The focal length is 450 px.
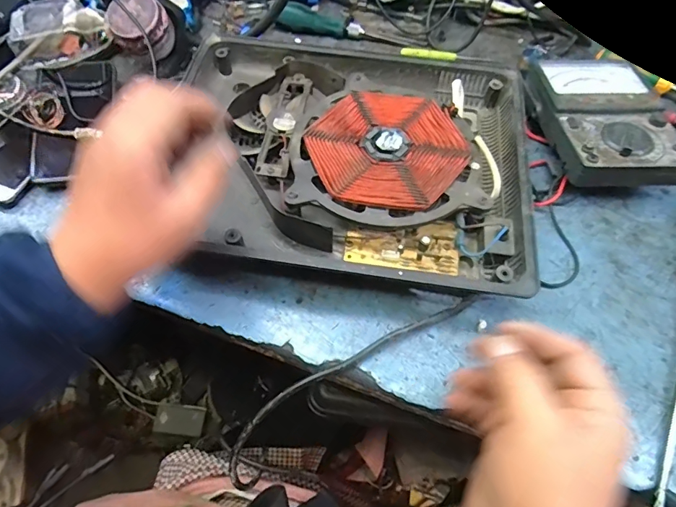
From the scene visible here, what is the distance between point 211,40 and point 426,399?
1.412 ft

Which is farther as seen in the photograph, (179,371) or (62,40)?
(179,371)

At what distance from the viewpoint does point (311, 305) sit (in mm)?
395

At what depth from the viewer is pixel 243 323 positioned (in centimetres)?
38.5

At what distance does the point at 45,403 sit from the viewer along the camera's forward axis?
1.00m

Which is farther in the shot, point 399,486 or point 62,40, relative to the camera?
point 399,486

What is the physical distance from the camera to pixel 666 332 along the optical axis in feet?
1.27

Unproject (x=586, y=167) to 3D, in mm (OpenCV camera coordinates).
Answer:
(226, -79, 413)

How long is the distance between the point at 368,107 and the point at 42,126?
33.5cm

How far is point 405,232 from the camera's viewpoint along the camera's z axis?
409 mm

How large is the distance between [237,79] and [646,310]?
47.3 centimetres

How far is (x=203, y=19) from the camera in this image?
618 millimetres

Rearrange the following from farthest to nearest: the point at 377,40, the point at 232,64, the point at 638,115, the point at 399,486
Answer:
the point at 399,486
the point at 377,40
the point at 232,64
the point at 638,115

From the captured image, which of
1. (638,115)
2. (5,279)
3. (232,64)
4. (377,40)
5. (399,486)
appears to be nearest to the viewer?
(5,279)

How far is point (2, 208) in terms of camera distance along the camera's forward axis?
0.44m

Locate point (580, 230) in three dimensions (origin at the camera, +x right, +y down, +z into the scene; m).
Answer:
(0.235, -0.023, 0.439)

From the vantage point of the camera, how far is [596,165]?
409mm

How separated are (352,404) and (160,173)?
0.972 feet

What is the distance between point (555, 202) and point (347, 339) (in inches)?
9.98

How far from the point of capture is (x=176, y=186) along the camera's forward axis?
0.939ft

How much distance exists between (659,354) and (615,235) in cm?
11.7

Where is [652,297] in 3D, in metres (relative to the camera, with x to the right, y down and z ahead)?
(0.280, 0.039, 0.404)

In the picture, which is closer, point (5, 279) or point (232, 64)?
point (5, 279)
